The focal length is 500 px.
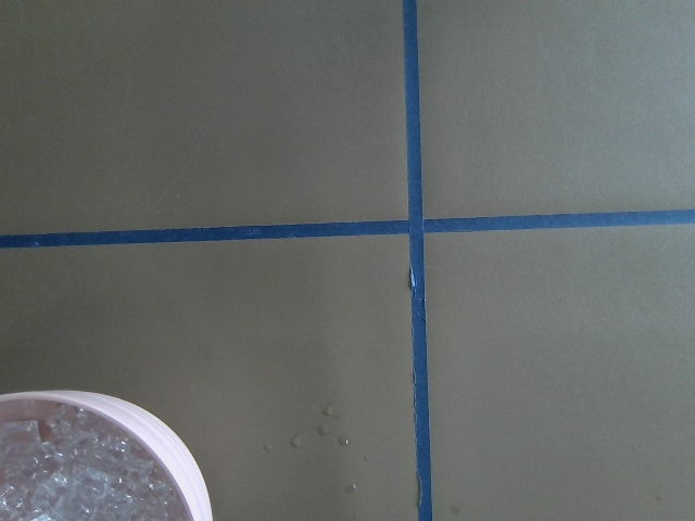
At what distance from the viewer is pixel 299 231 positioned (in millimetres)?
375

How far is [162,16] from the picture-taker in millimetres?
382

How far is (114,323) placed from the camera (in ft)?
1.25

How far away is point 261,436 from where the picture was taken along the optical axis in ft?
1.23

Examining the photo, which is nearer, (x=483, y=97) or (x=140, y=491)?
(x=140, y=491)

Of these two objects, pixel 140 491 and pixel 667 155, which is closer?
pixel 140 491

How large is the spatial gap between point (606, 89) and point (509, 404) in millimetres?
240

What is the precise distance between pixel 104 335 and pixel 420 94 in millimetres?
299

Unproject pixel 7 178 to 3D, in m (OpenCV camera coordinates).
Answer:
(-0.264, -0.062, 0.387)

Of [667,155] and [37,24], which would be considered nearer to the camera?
[667,155]

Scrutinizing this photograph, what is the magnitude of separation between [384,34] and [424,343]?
0.760ft

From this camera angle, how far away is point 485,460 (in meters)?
0.37

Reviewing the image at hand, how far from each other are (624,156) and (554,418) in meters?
0.20

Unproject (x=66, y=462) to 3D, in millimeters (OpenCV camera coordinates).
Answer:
(-191, 138, 338)

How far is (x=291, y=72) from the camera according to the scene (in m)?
0.38

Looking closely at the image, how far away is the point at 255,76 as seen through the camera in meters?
0.38

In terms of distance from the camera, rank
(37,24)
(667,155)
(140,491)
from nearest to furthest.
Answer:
1. (140,491)
2. (667,155)
3. (37,24)

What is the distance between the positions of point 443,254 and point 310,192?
0.11 m

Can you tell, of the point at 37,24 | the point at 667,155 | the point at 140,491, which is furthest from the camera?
the point at 37,24

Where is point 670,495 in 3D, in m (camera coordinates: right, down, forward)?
(0.232, 0.171, 0.360)

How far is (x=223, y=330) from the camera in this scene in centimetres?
37.7

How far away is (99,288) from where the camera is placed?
0.38 metres

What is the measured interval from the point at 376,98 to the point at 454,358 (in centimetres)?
20.1
